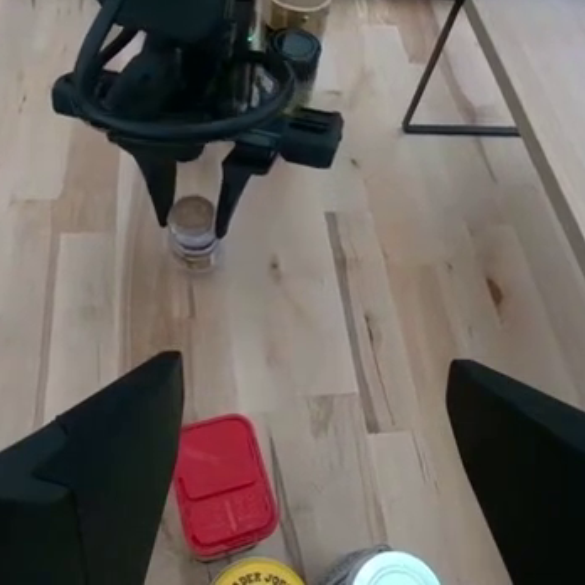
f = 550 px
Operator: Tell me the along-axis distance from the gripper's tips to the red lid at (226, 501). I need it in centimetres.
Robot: About 12.5 cm.
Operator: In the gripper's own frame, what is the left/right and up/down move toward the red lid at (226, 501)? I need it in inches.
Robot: Shift 1.3 in to the left and 5.7 in down.
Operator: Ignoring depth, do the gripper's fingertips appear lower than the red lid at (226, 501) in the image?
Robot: No.
